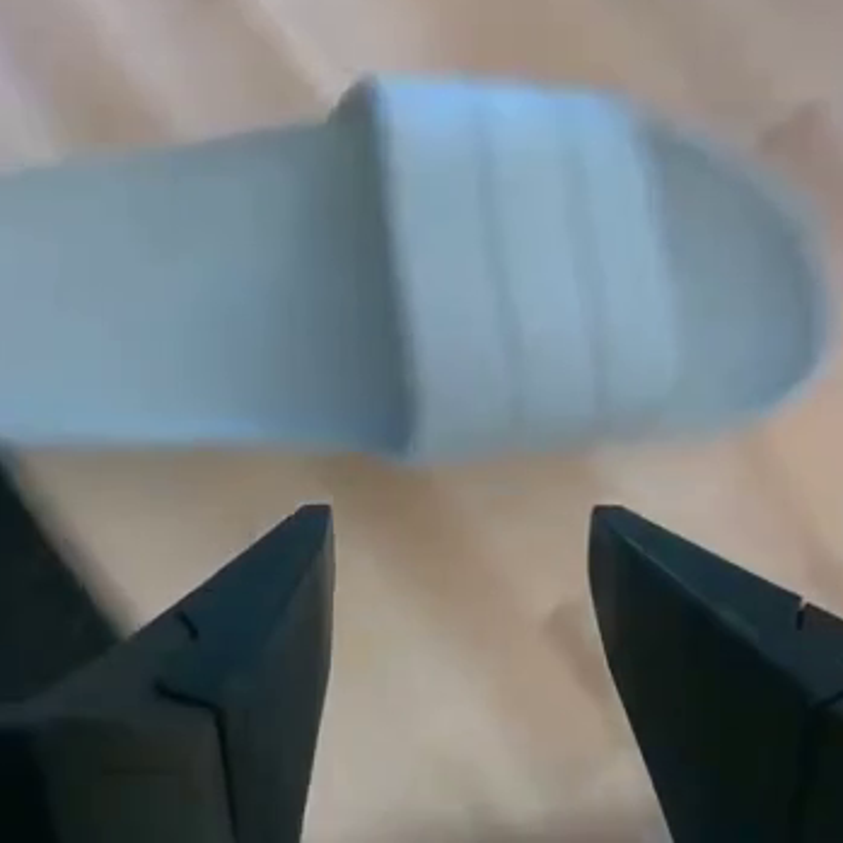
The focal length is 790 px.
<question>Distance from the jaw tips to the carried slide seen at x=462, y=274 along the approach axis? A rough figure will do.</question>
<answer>Around 8 cm to go.</answer>
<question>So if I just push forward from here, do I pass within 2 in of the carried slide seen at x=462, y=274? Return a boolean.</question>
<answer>True</answer>
